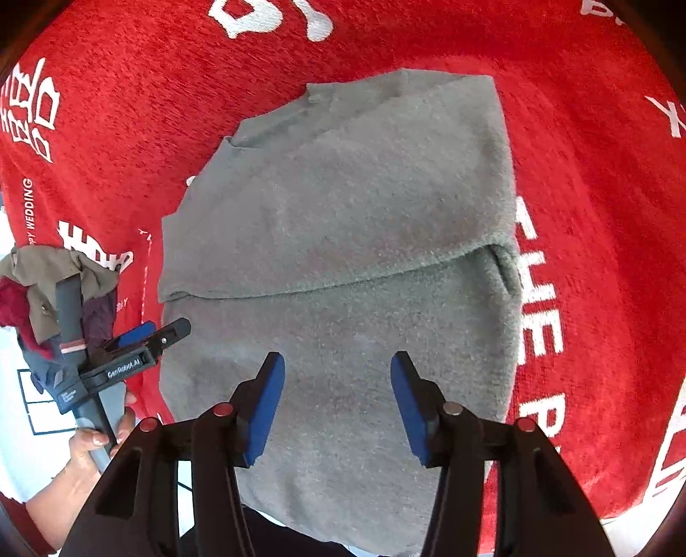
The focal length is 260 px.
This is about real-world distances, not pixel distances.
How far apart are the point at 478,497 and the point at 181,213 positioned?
0.421 metres

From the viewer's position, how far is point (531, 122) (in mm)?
132

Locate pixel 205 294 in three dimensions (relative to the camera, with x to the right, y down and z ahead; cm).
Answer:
(-14.1, 0.5, 26.0)

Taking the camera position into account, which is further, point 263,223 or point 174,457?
point 263,223

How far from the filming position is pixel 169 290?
29.8 cm

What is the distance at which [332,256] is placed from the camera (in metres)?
0.185

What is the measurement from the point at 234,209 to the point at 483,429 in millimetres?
277

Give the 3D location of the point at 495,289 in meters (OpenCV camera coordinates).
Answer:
(0.088, 0.000, 0.129)

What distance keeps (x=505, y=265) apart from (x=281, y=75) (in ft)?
0.886

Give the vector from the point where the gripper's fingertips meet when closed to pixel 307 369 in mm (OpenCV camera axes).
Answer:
(-23, 22, 60)

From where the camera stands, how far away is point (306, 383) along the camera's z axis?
0.618 feet

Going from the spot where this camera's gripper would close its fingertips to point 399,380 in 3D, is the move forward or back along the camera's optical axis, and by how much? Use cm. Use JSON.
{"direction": "back", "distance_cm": 2.8}

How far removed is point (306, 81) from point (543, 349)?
314 mm

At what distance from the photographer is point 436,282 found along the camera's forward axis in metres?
0.148

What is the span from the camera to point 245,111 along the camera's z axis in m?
0.244

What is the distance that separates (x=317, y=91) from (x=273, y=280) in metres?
0.201

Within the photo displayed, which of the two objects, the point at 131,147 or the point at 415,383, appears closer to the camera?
the point at 415,383

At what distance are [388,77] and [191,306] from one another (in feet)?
1.053

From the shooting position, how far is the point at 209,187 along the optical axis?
300mm

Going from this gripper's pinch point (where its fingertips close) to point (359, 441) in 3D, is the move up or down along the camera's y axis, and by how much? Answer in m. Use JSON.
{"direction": "down", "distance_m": 0.068}

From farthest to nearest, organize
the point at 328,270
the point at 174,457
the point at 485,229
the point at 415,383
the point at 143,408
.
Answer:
1. the point at 143,408
2. the point at 328,270
3. the point at 485,229
4. the point at 415,383
5. the point at 174,457

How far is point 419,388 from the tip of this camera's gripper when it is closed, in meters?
0.050

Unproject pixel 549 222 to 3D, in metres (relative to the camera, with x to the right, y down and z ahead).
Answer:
(0.135, -0.043, 0.125)

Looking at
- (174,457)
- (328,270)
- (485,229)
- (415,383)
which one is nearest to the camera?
(174,457)

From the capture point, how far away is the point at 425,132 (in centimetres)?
15.6

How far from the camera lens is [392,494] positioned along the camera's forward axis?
0.469 feet
